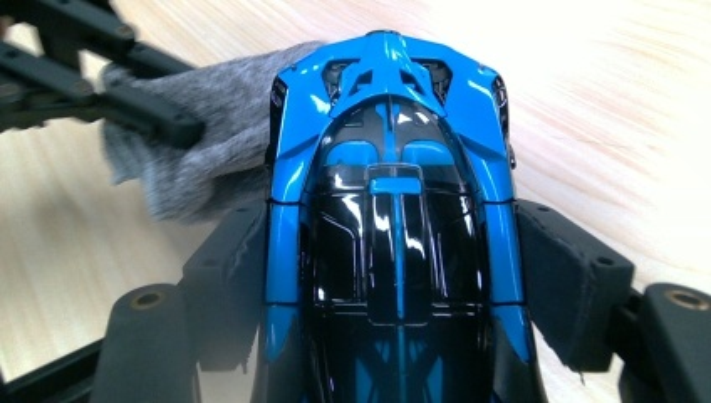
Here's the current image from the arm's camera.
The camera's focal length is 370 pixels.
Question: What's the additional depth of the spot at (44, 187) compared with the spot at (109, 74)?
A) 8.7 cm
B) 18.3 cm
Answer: A) 8.7 cm

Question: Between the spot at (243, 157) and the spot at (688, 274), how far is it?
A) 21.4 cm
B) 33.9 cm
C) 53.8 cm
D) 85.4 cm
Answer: A) 21.4 cm

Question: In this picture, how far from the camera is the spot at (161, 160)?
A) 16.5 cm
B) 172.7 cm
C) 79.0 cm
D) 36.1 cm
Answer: A) 16.5 cm

